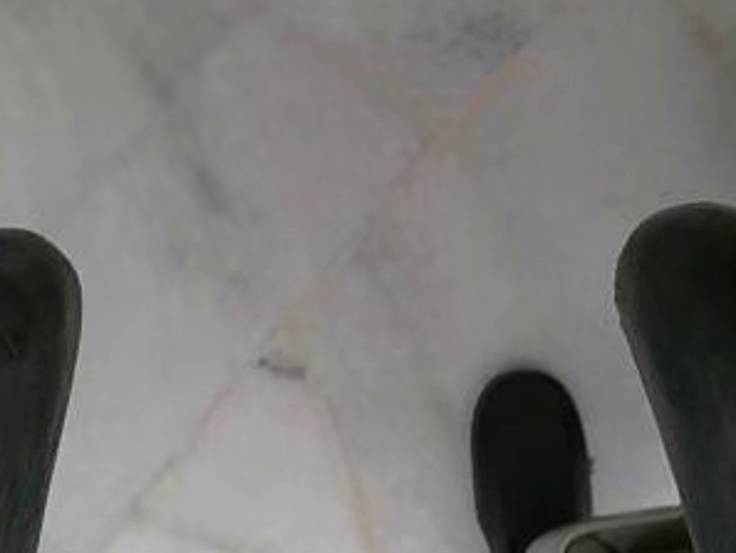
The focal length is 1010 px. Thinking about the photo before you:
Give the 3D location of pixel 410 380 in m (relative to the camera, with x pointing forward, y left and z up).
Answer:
(0.660, -0.026, -0.067)

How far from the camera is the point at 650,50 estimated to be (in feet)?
2.147

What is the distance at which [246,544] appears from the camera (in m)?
0.667

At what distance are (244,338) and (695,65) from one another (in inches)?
13.37

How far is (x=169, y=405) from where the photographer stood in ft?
2.197

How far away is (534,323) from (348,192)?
14.6 cm

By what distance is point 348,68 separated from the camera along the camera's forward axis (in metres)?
0.664

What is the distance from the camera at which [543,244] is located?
656 mm

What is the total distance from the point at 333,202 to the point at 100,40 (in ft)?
0.644

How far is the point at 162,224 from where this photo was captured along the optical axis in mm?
671

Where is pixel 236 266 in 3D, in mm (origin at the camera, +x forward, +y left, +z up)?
(667, 88, 7)

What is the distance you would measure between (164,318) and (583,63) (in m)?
0.321

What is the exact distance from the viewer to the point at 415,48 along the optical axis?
662mm

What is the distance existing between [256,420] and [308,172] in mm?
167

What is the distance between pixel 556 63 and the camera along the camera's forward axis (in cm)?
65.7

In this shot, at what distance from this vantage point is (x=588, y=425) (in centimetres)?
65.4

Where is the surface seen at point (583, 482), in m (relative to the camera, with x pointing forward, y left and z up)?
(0.638, -0.132, -0.126)

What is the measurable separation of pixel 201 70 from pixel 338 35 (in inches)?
3.73
